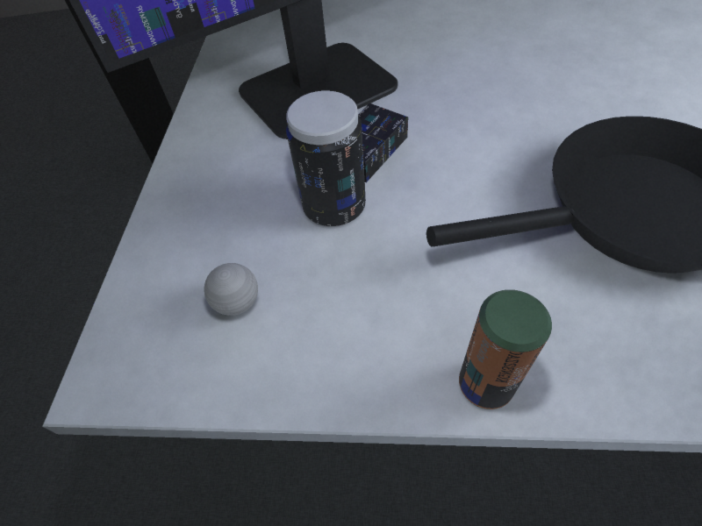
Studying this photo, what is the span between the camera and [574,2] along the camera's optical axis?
0.872 metres

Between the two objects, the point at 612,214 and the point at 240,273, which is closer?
the point at 240,273

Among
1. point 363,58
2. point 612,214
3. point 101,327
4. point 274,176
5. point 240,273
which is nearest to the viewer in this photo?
point 240,273

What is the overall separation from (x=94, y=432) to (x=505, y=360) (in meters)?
0.406

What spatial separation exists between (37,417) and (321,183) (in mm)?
1282

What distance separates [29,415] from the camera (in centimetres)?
133.0

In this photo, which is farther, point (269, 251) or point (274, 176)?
point (274, 176)

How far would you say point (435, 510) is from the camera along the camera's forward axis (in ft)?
3.699

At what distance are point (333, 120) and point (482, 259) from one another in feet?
0.759

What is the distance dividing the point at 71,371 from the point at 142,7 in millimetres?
414

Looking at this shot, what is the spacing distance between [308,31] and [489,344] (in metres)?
0.549

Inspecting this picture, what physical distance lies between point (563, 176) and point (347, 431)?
1.342ft

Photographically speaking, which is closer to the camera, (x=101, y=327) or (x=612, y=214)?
(x=101, y=327)

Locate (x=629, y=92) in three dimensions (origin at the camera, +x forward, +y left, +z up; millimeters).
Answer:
(708, -419, 257)

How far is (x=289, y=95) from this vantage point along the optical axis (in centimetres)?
74.1

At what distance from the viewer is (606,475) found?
1148mm

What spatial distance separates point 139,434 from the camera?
0.472 metres

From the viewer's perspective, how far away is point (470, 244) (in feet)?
1.838

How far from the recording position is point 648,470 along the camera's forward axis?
1.150 meters

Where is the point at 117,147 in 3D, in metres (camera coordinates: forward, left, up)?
(2.004, 0.996, 0.492)

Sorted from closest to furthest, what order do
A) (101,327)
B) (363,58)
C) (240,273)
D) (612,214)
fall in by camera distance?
(240,273) < (101,327) < (612,214) < (363,58)

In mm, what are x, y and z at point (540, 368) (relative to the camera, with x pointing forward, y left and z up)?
(465, -187, -105)

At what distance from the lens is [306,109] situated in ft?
1.633
